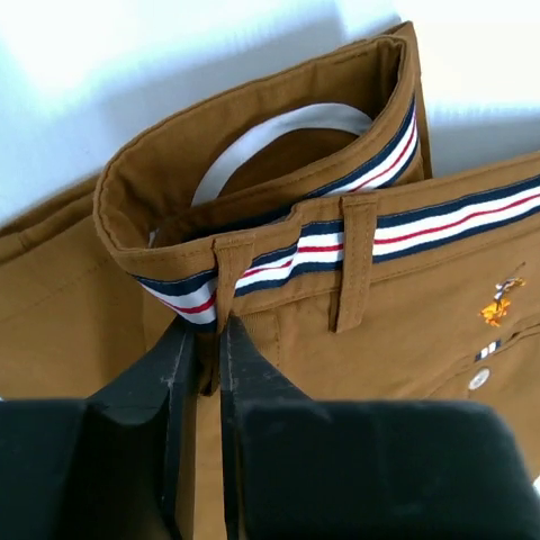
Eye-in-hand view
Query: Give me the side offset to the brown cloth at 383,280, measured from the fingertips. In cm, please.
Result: Looks like 6.6 cm to the right.
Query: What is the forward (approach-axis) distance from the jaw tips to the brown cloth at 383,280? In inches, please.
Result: 1.0 in or so.
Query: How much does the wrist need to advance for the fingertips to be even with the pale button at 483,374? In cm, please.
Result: About 2.7 cm.
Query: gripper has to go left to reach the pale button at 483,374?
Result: nope
